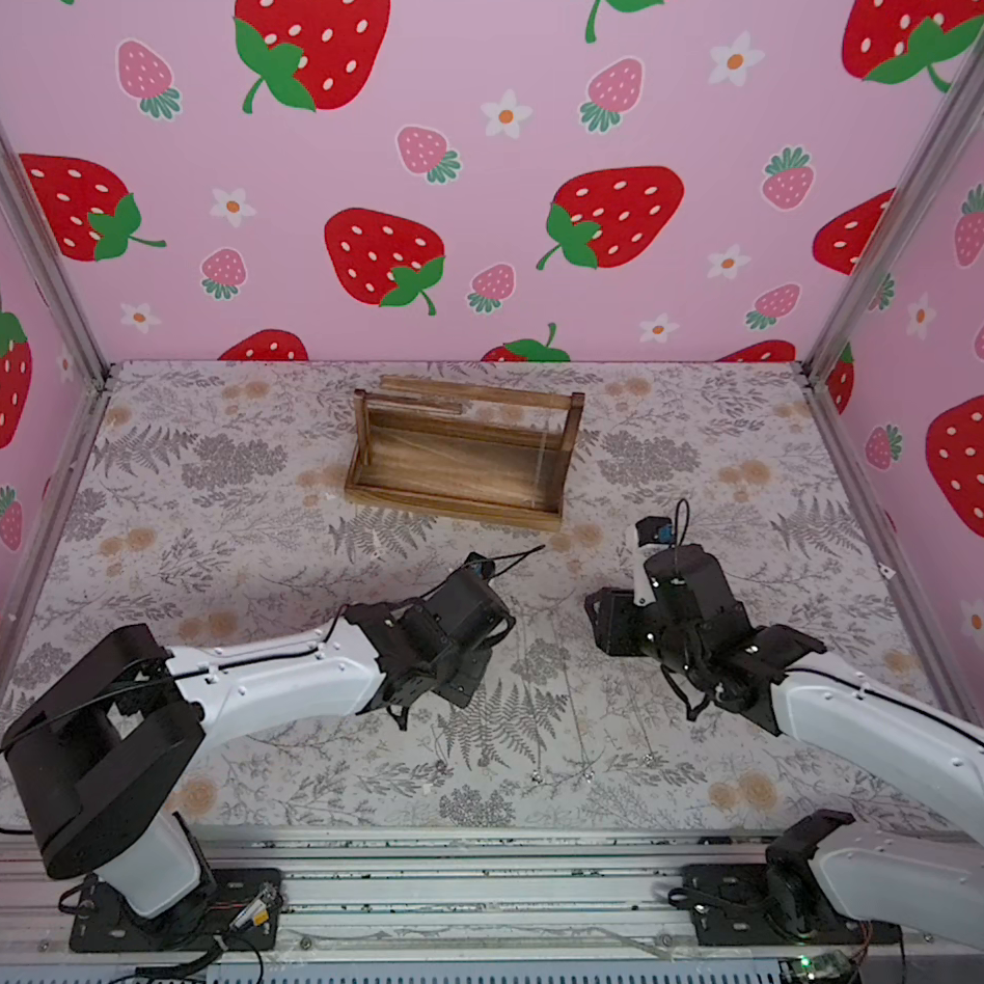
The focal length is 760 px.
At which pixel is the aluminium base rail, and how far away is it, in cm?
(316, 925), 75.1 cm
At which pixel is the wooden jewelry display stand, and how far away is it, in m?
(424, 443), 1.136 m
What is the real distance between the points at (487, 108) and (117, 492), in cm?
72.7
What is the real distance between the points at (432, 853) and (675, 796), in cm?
27.1
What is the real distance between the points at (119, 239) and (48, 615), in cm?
52.6
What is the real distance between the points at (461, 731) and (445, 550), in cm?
24.1
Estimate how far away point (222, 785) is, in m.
0.833
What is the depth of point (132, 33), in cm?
88.6
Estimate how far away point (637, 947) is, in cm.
73.9
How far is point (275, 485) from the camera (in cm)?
108.9
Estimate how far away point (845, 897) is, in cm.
61.8
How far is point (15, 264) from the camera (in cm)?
105.7
